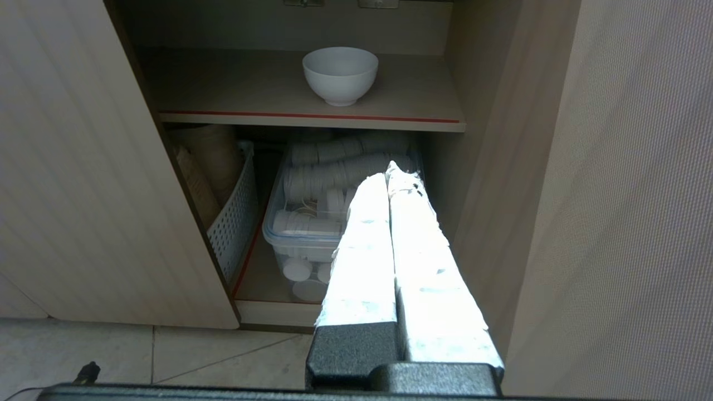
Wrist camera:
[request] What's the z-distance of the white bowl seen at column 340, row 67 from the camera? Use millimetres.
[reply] The camera is 601 mm from the white bowl seen at column 340, row 67.
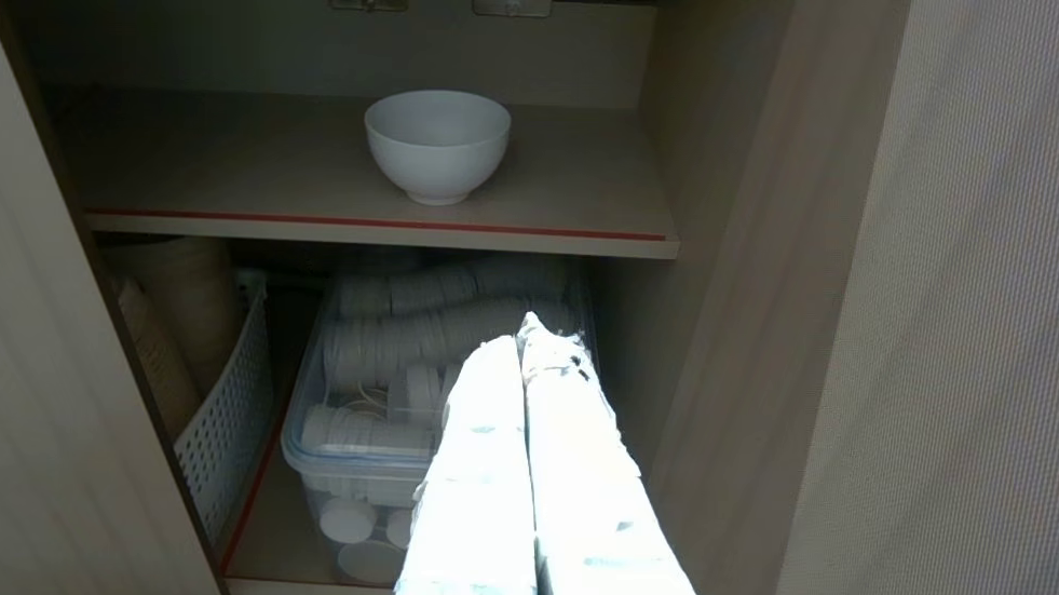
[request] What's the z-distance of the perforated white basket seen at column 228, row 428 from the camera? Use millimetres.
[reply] The camera is 787 mm from the perforated white basket seen at column 228, row 428.
